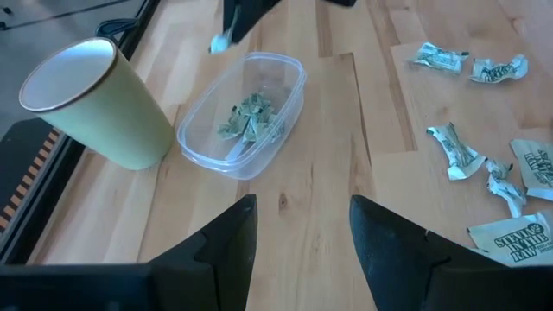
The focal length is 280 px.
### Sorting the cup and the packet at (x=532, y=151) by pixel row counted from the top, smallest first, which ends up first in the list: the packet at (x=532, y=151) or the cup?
the cup

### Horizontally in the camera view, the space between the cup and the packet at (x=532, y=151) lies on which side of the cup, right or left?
right

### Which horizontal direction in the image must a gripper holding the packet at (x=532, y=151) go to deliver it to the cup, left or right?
left

